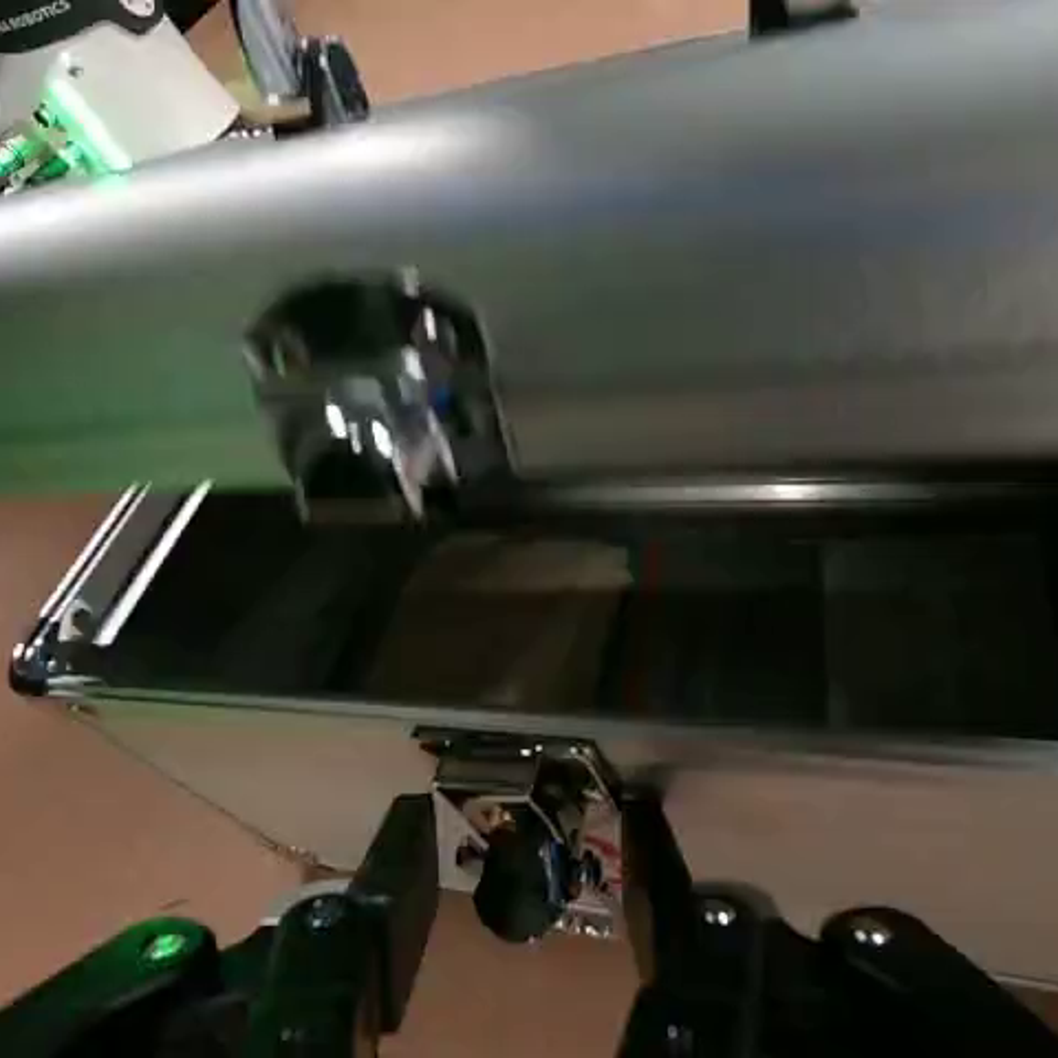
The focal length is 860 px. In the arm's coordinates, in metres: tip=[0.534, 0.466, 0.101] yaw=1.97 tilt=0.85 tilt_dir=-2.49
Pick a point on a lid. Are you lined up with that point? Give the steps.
Lid: at (799, 287)
Going straight down, the gripper lands at: (533, 831)
Offset right in the image ≈ 0.060 m
Offset up in the image ≈ 0.028 m
Image right, in the arm's axes = (cos(yaw), sin(yaw)) = (cos(1.97), sin(1.97)) = (-0.389, 0.921)
Image up, in the arm's axes = (-sin(yaw), cos(yaw)) = (-0.921, -0.389)
Move = offset right × image right + offset up × image up = 0.060 × (-0.389, 0.921) + 0.028 × (-0.921, -0.389) = (-0.049, 0.044) m
Target = tip + move = (0.534, 0.466) + (-0.049, 0.044) = (0.485, 0.510) m
Distance to move = √((-0.049)² + 0.044²) = 0.066 m
Lined up (within 0.02 m)? 0.066 ≥ 0.02, so no
